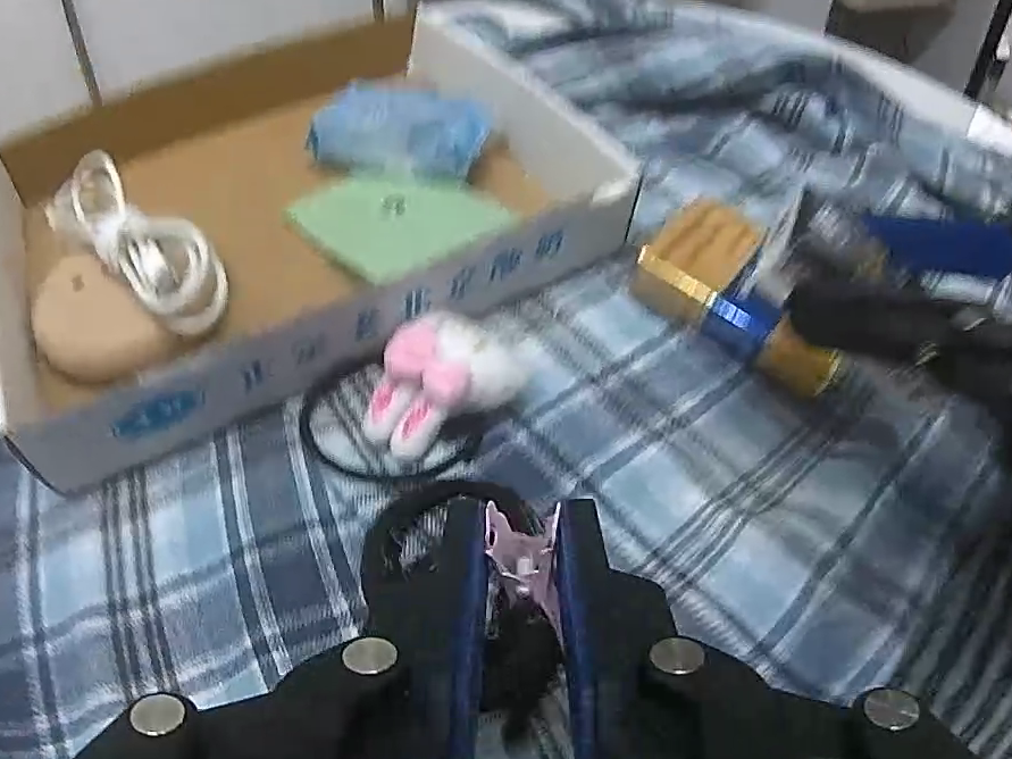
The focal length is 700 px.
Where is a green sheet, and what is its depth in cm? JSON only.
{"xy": [396, 222], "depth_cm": 28.3}
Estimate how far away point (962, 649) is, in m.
0.152
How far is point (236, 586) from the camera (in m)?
0.180
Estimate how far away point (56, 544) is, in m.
0.181
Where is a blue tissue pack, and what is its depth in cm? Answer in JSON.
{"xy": [402, 125], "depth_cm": 29.4}
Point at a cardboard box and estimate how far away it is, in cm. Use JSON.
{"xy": [351, 324], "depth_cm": 21.9}
